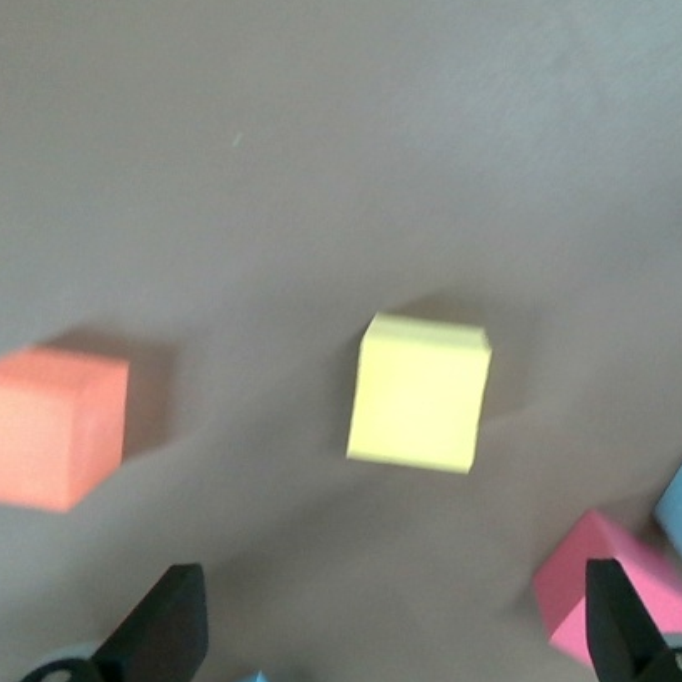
So how far away from us is the loose yellow block located at (x=417, y=392) in this picture? Roughly is fine. Looks like 31cm.
teleop here, will the loose yellow block located at (x=417, y=392) fit between the pads at 4cm open? Return a boolean. False
